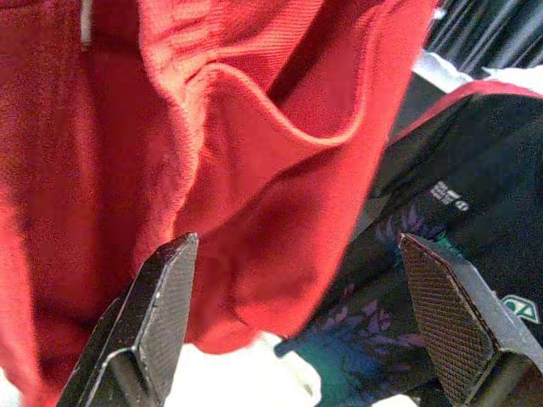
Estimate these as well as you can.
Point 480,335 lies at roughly 7 cm from the camera.
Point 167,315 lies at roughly 8 cm from the camera.
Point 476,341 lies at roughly 7 cm from the camera.
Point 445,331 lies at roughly 9 cm from the camera.
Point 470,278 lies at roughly 8 cm from the camera.
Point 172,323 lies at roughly 8 cm from the camera.
